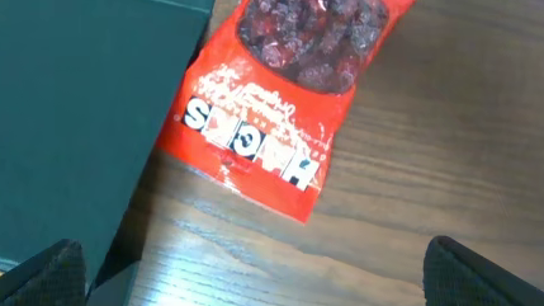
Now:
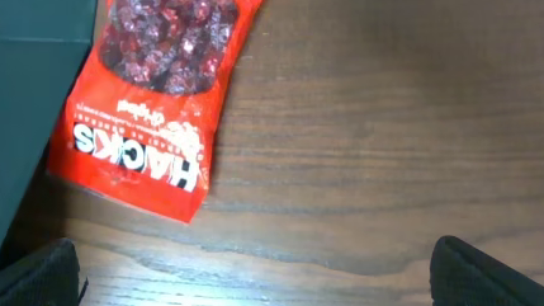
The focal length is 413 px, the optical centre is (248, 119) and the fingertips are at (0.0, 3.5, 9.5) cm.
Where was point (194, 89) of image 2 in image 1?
[330, 87]
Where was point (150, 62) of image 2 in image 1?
[289, 50]
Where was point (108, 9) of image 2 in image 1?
out of view
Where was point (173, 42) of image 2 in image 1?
[314, 34]
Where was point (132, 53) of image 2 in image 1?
[270, 37]
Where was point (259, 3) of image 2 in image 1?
[402, 13]
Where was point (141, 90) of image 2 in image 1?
[275, 77]
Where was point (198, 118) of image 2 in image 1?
[328, 118]
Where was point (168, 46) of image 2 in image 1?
[308, 37]
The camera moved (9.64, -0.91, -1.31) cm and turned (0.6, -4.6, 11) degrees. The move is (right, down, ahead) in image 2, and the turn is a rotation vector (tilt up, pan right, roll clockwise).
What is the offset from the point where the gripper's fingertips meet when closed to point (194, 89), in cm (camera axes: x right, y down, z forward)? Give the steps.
Match in image 1: (330, 87)
Lens distortion: small
With the camera's turn undone = (330, 87) rotated by (-0.6, 4.6, -11) degrees = (357, 72)
Disparity in x = 357 − 194 = 163 px
Pixels from centre = 357 − 248 = 109 px
Depth = (focal length × move right − pixels from centre × move ahead) ÷ disparity = (413 × 9.64 − 109 × (-1.31)) ÷ 163 = (3981.32 − (-142.79)) ÷ 163 = 4124.11 ÷ 163 = 25.3 cm
Right of the camera = (x − centre x) × depth ÷ focal length = (194 − 248) × 25.3 ÷ 413 = -3.3 cm
Down from the camera = (y − centre y) × depth ÷ focal length = (89 − 119) × 25.3 ÷ 413 = -1.8 cm
Offset = (right, down, depth) − fingertips = (-3.3, -1.8, 25.3) − (0.0, 3.5, 9.5) = (-3.3, -5.3, 15.8) cm
Between the fingers? no
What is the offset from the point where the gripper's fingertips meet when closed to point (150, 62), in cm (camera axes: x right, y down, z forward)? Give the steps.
Match in image 1: (289, 50)
Lens distortion: small
With the camera's turn undone = (289, 50) rotated by (-0.6, 4.6, -11) degrees = (309, 44)
Disparity in x = 309 − 150 = 159 px
Pixels from centre = 309 − 248 = 61 px
Depth = (focal length × move right − pixels from centre × move ahead) ÷ disparity = (413 × 9.64 − 61 × (-1.31)) ÷ 159 = (3981.32 − (-79.91)) ÷ 159 = 4061.23 ÷ 159 = 25.5 cm
Right of the camera = (x − centre x) × depth ÷ focal length = (150 − 248) × 25.5 ÷ 413 = -6.1 cm
Down from the camera = (y − centre y) × depth ÷ focal length = (62 − 119) × 25.5 ÷ 413 = -3.5 cm
Offset = (right, down, depth) − fingertips = (-6.1, -3.5, 25.5) − (0.0, 3.5, 9.5) = (-6.1, -7.0, 16.0) cm
Between the fingers? no
